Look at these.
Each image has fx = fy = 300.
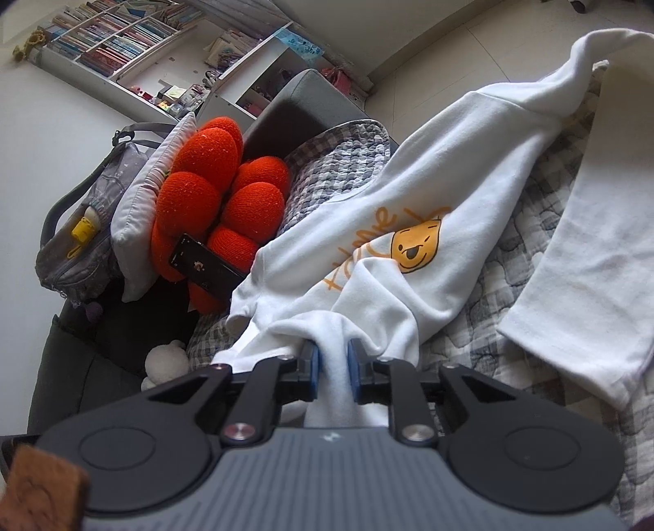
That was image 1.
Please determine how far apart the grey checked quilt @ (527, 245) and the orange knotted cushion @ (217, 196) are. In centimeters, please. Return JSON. {"result_cm": 51.6}
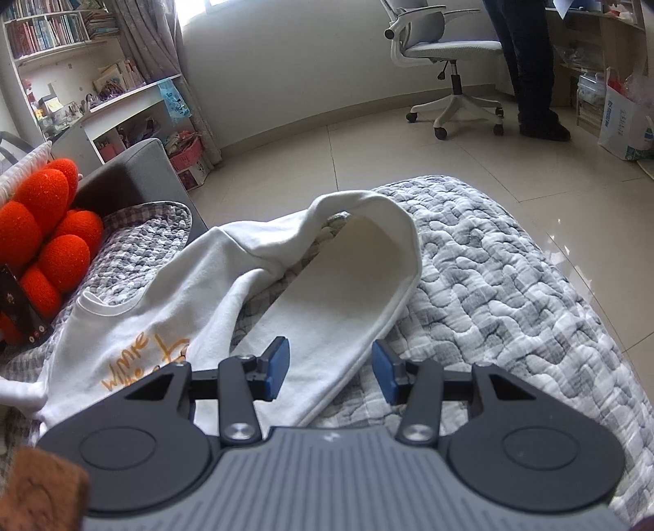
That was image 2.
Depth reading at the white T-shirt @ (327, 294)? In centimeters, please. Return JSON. {"result_cm": 23.2}
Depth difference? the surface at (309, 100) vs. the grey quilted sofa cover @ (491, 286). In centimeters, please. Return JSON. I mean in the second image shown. {"result_cm": 156.7}
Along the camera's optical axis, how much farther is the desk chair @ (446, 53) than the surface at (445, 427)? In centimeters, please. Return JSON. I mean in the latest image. {"result_cm": 91.4}
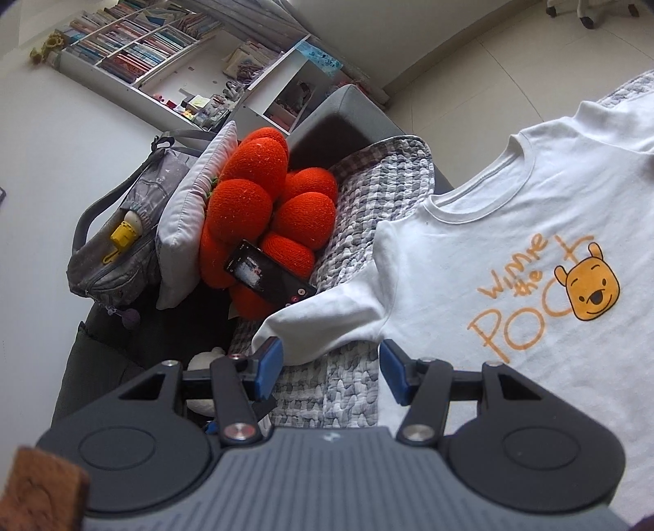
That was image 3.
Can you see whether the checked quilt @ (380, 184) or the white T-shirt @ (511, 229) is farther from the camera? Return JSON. {"result": "checked quilt"}
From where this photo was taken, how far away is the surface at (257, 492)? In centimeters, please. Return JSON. {"result_cm": 4.0}
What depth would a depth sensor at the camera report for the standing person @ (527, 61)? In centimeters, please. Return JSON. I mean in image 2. {"result_cm": 85.7}
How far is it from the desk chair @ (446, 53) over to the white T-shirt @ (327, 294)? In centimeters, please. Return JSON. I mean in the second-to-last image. {"result_cm": 141.1}
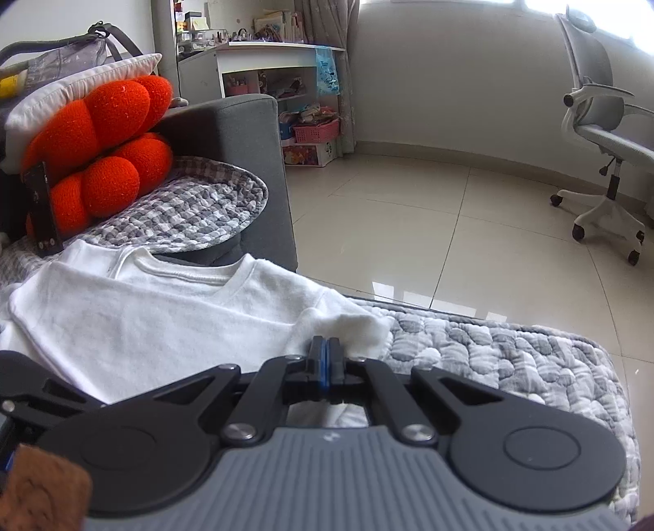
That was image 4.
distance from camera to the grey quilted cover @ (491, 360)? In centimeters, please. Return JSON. {"result_cm": 15.0}
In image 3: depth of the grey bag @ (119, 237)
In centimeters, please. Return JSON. {"result_cm": 52.8}
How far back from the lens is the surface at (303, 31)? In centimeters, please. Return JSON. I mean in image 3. {"result_cm": 147.8}
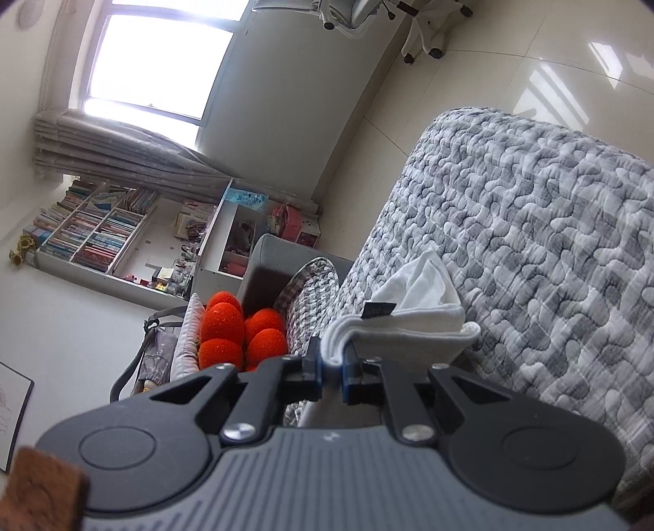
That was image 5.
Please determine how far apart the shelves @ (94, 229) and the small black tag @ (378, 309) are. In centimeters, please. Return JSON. {"result_cm": 207.1}
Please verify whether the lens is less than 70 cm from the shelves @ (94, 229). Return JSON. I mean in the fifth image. {"result": false}
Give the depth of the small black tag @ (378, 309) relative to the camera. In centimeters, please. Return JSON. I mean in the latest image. {"result_cm": 15.3}
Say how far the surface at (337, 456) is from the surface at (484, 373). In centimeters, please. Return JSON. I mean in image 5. {"result_cm": 21.9}
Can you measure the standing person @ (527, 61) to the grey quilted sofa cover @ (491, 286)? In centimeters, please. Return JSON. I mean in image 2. {"result_cm": 134.4}
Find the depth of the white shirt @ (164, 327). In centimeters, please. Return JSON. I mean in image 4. {"result_cm": 17.6}
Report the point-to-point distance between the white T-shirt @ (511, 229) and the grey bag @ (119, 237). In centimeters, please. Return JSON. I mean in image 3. {"result_cm": 67.6}
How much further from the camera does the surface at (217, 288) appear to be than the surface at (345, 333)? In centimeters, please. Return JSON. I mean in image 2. {"result_cm": 4.7}
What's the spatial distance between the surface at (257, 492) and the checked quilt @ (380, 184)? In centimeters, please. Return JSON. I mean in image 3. {"result_cm": 58.7}
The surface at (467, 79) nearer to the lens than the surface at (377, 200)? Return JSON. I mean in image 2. {"result": false}
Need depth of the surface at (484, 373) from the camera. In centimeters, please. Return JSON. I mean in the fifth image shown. {"result_cm": 22.3}
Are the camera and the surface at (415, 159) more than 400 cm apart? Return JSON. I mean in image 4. {"result": false}
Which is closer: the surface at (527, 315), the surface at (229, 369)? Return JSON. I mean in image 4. {"result": "surface at (229, 369)"}
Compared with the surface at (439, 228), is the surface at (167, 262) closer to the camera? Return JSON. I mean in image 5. {"result": false}
